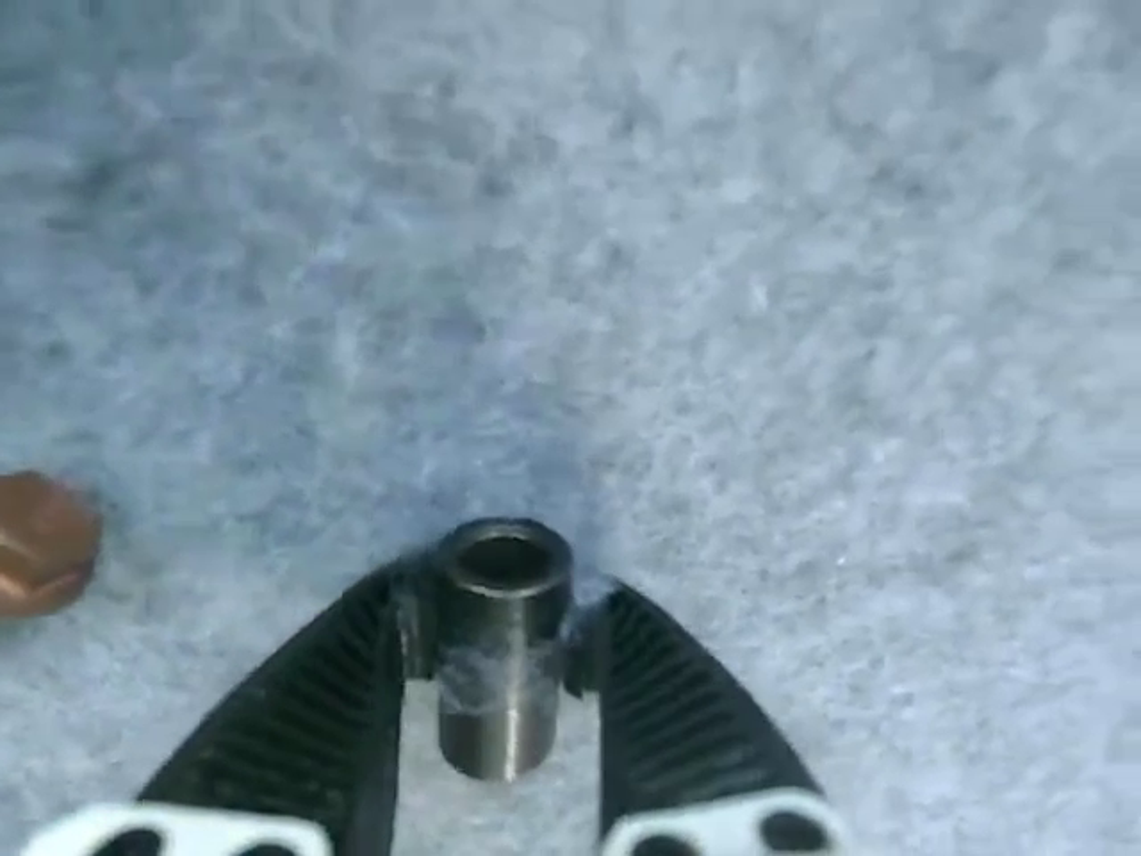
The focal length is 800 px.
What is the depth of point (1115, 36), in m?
0.088
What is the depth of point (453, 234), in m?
0.100
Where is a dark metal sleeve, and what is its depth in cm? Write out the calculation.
Pixel: (501, 669)
Edges: (491, 778), (507, 520)
Size in the image = sqrt((507 - 491)^2 + (778 - 520)^2) = 258 px
Real size: about 3.7 cm
Depth = focal length * real size / size in the image = 800 * 3.7 / 258 = 11.5 cm
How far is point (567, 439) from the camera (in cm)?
11.3
